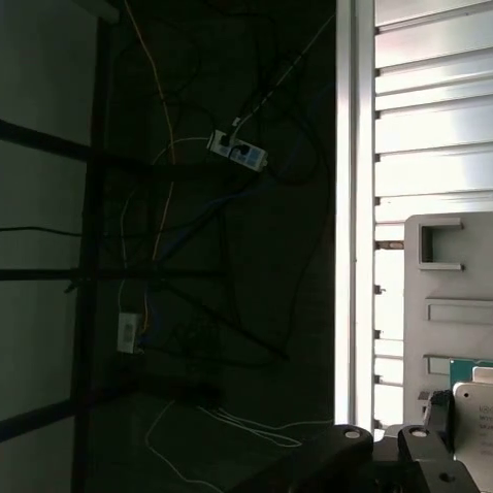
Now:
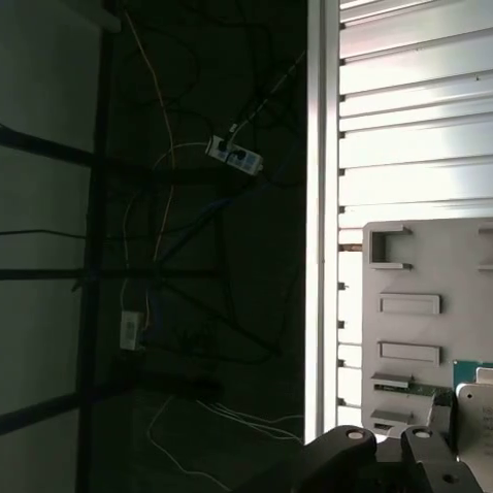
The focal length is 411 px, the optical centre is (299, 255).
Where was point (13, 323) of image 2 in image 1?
[7, 325]
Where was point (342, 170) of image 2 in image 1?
[378, 156]
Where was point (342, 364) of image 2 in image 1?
[379, 380]
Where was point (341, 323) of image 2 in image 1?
[378, 332]
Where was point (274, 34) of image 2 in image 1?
[278, 25]
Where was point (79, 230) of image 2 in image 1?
[74, 228]
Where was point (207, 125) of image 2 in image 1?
[209, 119]
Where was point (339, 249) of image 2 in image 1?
[375, 246]
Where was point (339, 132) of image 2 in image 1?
[375, 112]
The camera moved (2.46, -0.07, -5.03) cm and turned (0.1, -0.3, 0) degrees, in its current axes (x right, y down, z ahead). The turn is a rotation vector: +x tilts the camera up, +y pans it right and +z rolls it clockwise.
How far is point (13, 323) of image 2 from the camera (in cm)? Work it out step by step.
In image 1: (7, 325)
Lens distortion: small
With the camera's turn undone = (7, 325) rotated by (-0.1, 0.3, 0) degrees = (10, 325)
Disparity in x = 10 − 13 = -3 px, too small to triangulate
Depth ≈ 144.4 cm
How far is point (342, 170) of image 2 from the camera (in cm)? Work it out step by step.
In image 1: (378, 156)
Lens distortion: small
With the camera's turn undone = (378, 156) rotated by (-0.1, 0.3, 0) degrees = (380, 157)
Disparity in x = 380 − 342 = 38 px
Pixels from centre = 380 − 299 = 81 px
Depth = (focal length × move right − pixels from centre × move ahead) / disparity = (411 × 2.46 − 81 × (-5.03)) / 38 = (1011.06 − (-407.43)) / 38 = 1418.49 / 38 = 37.3 cm
